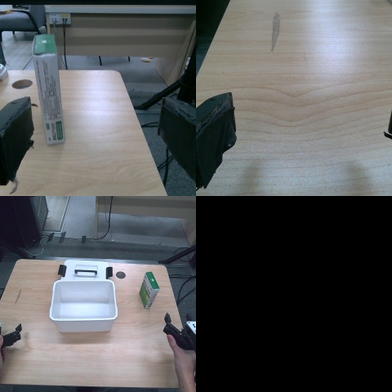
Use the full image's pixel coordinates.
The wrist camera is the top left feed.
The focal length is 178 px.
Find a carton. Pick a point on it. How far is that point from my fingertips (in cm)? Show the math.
Where the fingertips would meet: at (95, 108), depth ≈ 11.2 cm
Carton: at (48, 89), depth ≈ 21.7 cm
Ahead = object depth − fingertip depth = 21.7 − 11.2 = 10.5 cm
Right of the fingertips ≈ -4.9 cm
Down from the fingertips ≈ -1.7 cm
Distance = √(ahead² + right² + down²) = √(10.5² + (-4.9)² + (-1.7)²) = 11.7 cm
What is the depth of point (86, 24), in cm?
141.4
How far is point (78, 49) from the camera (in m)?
1.528
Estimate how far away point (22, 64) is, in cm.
218.6
